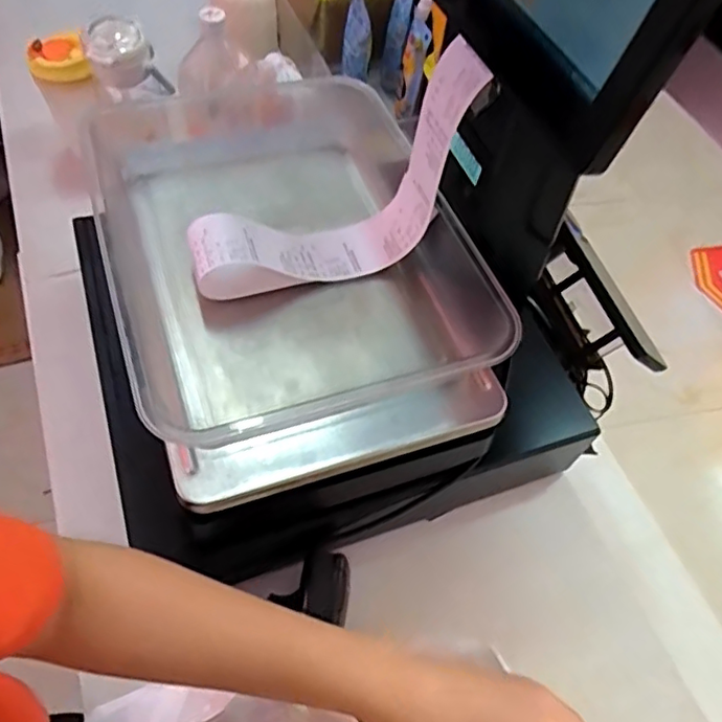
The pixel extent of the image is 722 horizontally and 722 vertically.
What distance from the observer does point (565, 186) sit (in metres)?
0.46

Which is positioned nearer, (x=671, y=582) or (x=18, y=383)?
(x=671, y=582)

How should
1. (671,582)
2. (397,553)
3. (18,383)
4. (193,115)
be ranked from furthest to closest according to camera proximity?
(18,383)
(671,582)
(193,115)
(397,553)

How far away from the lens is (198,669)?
1.083 feet

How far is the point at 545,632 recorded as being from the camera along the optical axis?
579mm

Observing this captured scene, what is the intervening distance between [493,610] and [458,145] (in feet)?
1.38

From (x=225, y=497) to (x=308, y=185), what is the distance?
12.29 inches

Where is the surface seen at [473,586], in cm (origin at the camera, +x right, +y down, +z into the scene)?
(10.8, 21.7, 59.7)

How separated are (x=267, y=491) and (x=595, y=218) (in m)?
1.56

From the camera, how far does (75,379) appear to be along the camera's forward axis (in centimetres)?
67.7

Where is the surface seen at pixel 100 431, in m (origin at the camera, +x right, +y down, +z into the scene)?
(-0.272, 0.074, 0.649)

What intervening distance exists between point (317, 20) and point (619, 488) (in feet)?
2.49

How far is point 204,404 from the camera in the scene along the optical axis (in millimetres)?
450

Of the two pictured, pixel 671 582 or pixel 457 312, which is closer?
pixel 457 312

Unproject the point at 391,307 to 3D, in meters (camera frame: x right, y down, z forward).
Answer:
(0.026, -0.045, 0.518)

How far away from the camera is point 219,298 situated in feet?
1.64

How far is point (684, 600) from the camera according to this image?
2.570 ft

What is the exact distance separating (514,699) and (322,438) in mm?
205

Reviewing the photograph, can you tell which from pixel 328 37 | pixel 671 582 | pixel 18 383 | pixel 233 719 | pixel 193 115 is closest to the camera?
pixel 233 719

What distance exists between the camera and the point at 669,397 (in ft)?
4.94

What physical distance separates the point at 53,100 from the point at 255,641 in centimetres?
71.1

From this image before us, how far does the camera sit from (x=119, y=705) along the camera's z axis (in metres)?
0.49

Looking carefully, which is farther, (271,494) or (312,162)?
(312,162)
